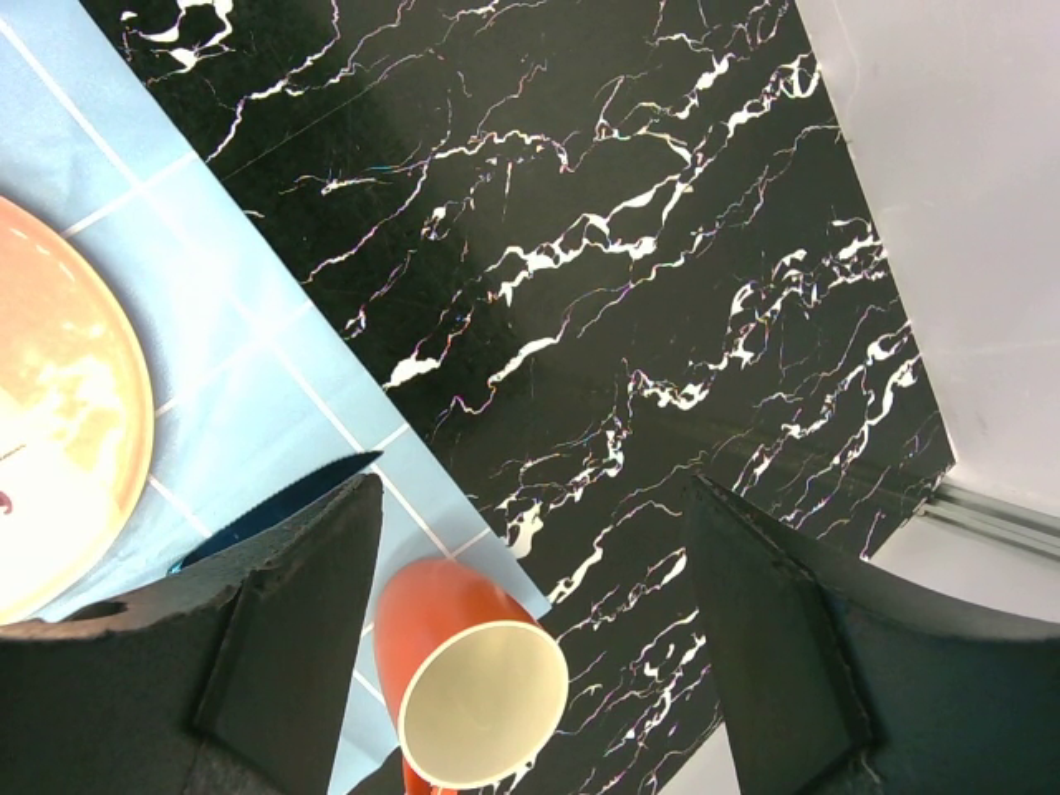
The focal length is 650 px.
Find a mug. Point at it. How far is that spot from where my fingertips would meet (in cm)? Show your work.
Where the fingertips would meet: pixel (528, 489), depth ~ 14.9 cm
Mug: pixel (472, 674), depth ~ 34.3 cm
Forward = object depth - fingertip depth = 34.3 - 14.9 = 19.4 cm
Right of the fingertips ~ -3.2 cm
Down from the fingertips ~ 12.4 cm
Distance = sqrt(forward**2 + right**2 + down**2) = sqrt(19.4**2 + (-3.2)**2 + 12.4**2) = 23.2 cm
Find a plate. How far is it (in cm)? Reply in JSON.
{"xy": [75, 388], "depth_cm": 28.0}
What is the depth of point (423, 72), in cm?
32.8
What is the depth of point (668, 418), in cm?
43.6
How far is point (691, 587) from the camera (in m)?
0.474
